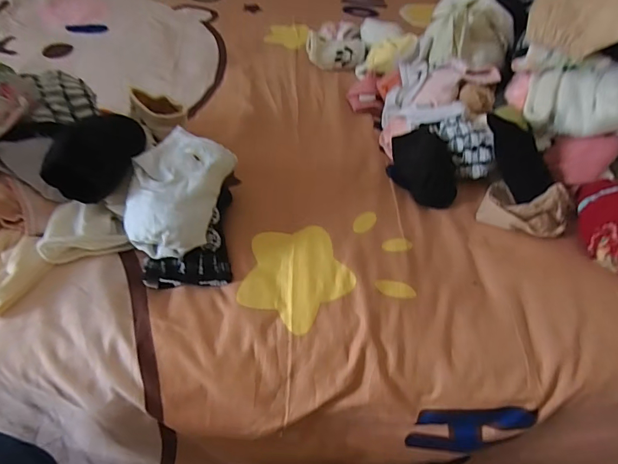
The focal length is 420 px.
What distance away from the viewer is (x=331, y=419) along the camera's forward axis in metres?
0.388

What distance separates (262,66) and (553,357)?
22.71 inches

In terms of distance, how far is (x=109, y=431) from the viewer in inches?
15.32

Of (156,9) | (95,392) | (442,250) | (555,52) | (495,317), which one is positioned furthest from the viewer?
(156,9)

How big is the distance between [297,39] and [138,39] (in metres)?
0.282

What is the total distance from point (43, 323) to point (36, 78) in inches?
10.02

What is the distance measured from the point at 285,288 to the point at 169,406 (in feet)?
0.459

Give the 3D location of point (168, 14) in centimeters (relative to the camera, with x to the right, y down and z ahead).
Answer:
(-26.8, -41.4, 80.0)

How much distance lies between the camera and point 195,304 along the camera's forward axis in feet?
1.206

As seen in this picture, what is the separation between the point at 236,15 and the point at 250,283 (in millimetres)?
664

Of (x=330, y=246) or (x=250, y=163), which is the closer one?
(x=330, y=246)

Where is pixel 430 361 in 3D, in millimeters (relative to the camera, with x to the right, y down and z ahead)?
(107, 115, 370)

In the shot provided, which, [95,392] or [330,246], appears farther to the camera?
[330,246]

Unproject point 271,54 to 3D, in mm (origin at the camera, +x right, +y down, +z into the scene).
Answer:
(-65, -309, 731)

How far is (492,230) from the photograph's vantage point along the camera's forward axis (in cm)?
46.0

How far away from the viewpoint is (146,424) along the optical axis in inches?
15.01

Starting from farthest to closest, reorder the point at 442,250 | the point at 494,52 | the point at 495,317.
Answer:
the point at 494,52, the point at 442,250, the point at 495,317

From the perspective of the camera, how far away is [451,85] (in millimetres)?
530

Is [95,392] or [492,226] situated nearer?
[95,392]

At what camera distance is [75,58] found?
0.652 meters

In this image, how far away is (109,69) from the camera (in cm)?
62.3

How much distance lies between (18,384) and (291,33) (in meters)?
0.716

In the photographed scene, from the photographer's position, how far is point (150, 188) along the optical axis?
36.7 centimetres
